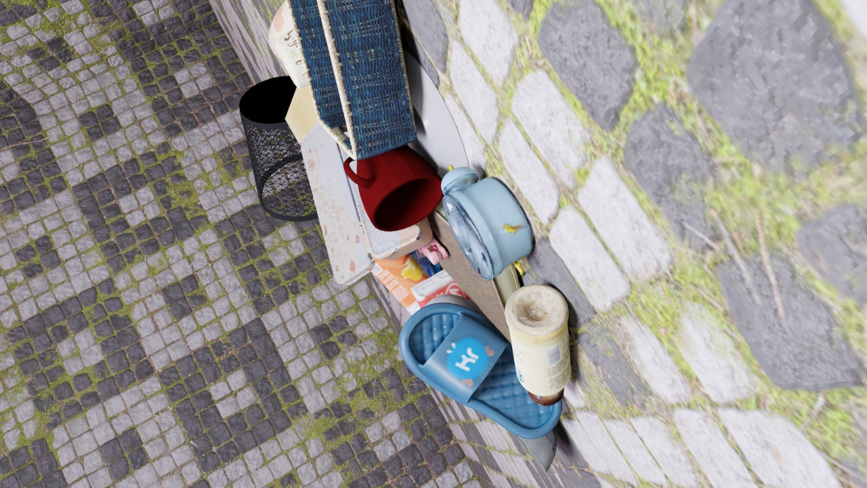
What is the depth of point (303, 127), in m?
0.820
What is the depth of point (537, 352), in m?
0.586
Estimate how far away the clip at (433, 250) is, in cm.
75.5
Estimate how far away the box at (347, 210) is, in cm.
77.3
